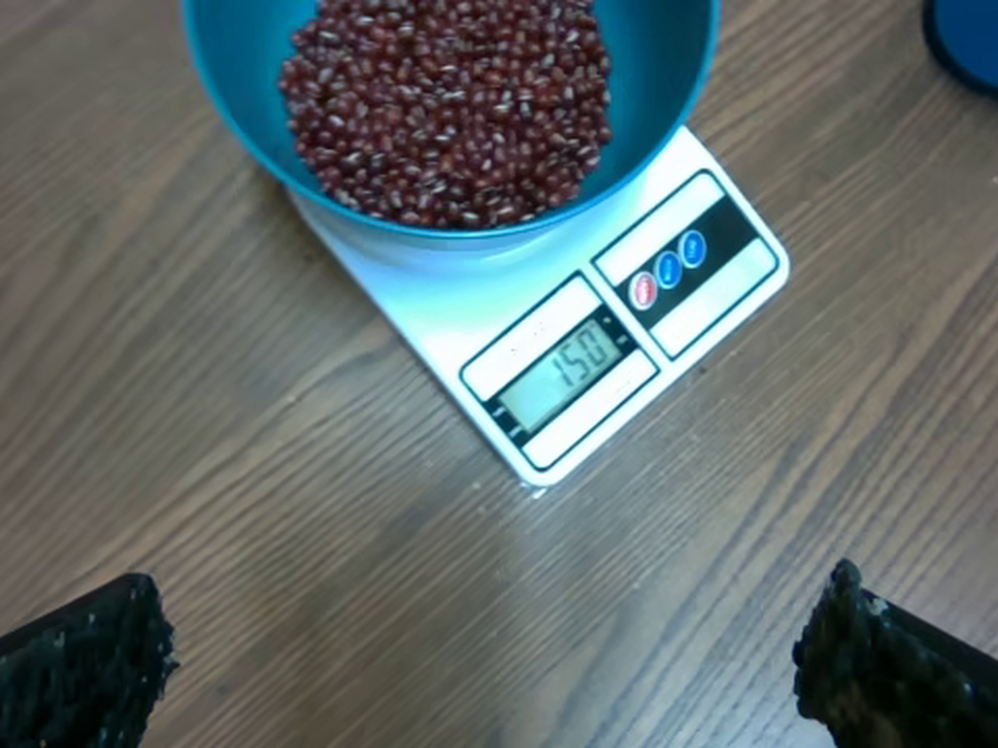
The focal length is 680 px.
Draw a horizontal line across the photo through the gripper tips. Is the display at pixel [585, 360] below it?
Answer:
no
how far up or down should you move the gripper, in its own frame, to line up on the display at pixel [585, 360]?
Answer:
down 46 mm
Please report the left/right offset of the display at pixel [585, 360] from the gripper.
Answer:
right 36 mm
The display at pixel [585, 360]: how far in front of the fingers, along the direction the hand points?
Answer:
186 mm
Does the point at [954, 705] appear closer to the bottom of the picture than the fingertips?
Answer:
yes
